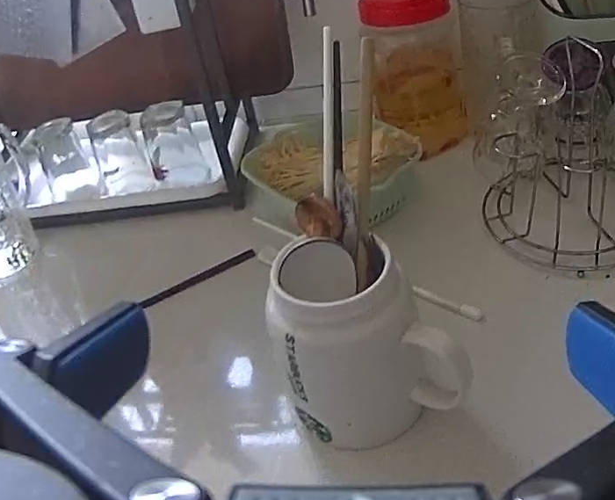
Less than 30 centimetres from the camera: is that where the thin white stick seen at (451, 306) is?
no

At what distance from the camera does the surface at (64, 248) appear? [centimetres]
The surface at (64, 248) sits about 64.8 centimetres away.

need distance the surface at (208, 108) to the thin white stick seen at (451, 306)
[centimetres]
That's roughly 27.7 centimetres.

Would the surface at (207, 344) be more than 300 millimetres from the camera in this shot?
yes

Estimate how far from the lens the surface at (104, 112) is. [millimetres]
Around 691 millimetres.

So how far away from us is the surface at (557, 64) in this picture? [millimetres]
Depth: 491 millimetres.

